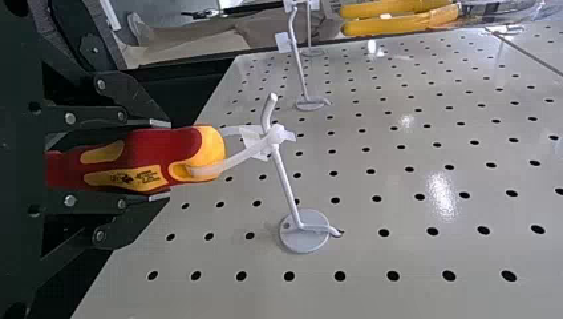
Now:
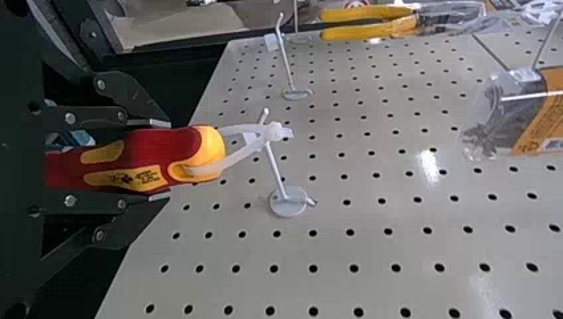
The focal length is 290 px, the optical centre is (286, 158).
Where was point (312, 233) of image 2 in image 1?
[339, 276]
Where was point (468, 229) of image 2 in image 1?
out of view
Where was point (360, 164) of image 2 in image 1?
[396, 182]
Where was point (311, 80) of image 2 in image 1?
[327, 90]
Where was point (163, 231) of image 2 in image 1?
[138, 269]
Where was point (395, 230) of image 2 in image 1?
[458, 274]
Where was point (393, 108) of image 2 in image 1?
[430, 118]
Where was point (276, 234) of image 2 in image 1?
[288, 277]
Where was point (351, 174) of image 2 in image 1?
[385, 196]
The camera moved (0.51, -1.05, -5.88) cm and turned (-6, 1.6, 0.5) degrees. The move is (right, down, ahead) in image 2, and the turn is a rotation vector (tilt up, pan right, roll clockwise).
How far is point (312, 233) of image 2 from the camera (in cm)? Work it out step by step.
Match in image 1: (339, 276)
Lens distortion: small
With the camera's turn undone = (339, 276) rotated by (6, -1.6, -0.5) degrees = (330, 241)
Parallax in x = 330 - 312 = 18 px
Pixels from centre = 330 - 286 = 44 px
Depth = (focal length · move right - pixels from centre · move ahead) / parallax = (290 · 0.51 - 44 · (-5.88)) / 18 = (147.9 - (-258.72)) / 18 = 406.62 / 18 = 22.6 cm
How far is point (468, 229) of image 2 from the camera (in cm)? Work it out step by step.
Match in image 1: out of view, so can't triangulate
Depth by eye ≈ 21.5 cm
